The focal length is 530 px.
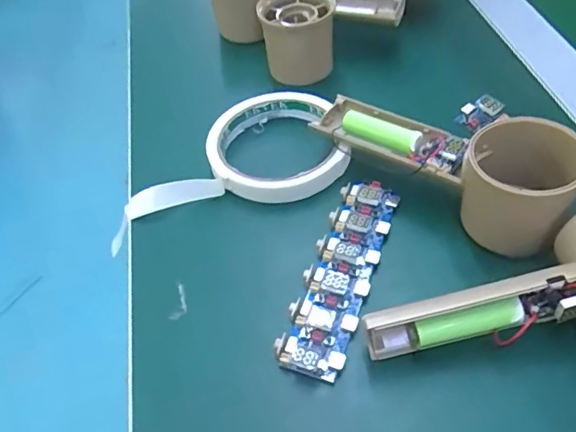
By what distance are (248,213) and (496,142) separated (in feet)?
0.50

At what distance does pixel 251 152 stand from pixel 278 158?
23mm

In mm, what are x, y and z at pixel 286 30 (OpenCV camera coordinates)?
(-1, -132, 373)

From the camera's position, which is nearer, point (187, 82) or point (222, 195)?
point (222, 195)

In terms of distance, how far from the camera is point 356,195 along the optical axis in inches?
12.42

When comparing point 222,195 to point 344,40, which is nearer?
point 222,195

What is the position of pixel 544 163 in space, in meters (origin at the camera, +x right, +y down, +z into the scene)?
(0.131, -0.027, 0.269)

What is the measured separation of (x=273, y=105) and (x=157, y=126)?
922 mm

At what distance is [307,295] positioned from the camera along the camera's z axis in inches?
11.00

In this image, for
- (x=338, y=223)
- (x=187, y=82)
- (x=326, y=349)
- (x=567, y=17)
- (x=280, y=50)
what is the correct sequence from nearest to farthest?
(x=326, y=349) < (x=338, y=223) < (x=280, y=50) < (x=187, y=82) < (x=567, y=17)

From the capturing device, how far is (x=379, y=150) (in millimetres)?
321

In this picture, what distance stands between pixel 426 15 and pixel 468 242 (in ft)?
0.71

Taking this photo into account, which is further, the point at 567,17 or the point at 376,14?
the point at 567,17

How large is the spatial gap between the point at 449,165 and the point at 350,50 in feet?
0.59

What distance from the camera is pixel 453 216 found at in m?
0.31

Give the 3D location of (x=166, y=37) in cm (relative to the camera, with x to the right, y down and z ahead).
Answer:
(-25.7, -37.8, 111.7)

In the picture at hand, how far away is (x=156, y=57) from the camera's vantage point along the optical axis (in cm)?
117.5

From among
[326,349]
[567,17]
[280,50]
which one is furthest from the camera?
[567,17]

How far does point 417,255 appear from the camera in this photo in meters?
0.32

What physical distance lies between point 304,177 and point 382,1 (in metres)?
0.19

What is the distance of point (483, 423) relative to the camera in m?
0.25

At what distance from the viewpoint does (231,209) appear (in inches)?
13.24

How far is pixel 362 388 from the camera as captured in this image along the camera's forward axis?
257mm
